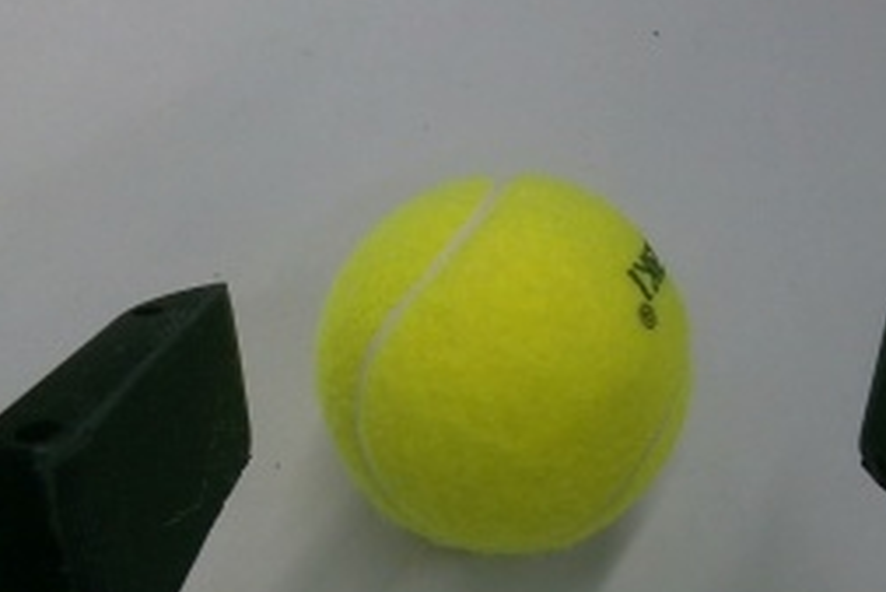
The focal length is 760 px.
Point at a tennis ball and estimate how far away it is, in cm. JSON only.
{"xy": [506, 366], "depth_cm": 10.8}
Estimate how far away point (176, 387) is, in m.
0.08
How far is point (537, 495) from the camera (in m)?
0.11
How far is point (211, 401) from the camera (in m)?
0.09
